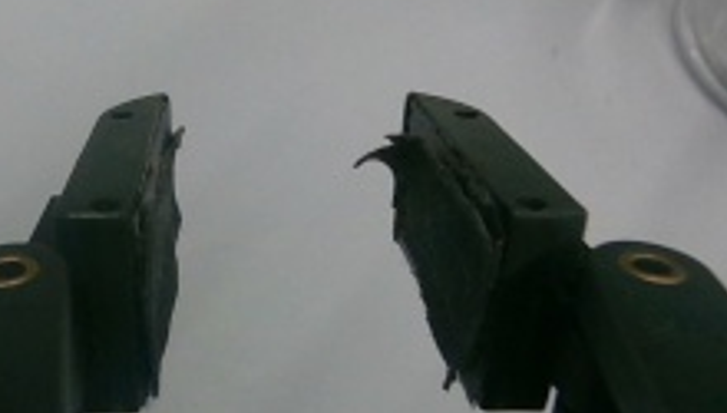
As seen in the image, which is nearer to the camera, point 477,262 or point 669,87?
point 477,262

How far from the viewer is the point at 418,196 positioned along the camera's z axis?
0.339 feet

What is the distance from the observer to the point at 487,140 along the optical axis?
3.82 inches

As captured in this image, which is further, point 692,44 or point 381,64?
point 692,44

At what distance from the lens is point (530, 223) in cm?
8.1

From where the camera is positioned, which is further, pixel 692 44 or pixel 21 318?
pixel 692 44

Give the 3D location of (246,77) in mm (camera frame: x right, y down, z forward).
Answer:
(-34, -38, 206)

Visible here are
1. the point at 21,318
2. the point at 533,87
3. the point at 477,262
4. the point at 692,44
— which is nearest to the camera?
the point at 21,318

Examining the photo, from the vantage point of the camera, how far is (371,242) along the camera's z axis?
0.196 metres

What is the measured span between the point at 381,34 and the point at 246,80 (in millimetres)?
49

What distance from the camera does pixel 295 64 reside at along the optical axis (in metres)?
0.213

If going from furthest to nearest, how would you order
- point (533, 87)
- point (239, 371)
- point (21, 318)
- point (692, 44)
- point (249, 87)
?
1. point (692, 44)
2. point (533, 87)
3. point (249, 87)
4. point (239, 371)
5. point (21, 318)

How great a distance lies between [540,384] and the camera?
0.288 ft

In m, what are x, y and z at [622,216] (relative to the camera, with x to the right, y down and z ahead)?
(0.074, 0.002, 0.226)

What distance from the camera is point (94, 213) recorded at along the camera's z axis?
75 mm

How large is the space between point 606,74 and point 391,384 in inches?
5.22

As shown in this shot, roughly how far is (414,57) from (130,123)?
0.147m

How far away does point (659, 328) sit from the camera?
0.072 metres

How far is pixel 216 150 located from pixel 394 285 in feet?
0.196

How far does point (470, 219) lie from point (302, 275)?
0.102 m

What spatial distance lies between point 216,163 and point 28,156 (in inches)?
1.95

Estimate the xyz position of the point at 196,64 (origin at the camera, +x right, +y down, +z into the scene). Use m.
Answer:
(-0.048, -0.041, 0.202)

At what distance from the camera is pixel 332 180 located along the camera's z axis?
0.657 ft
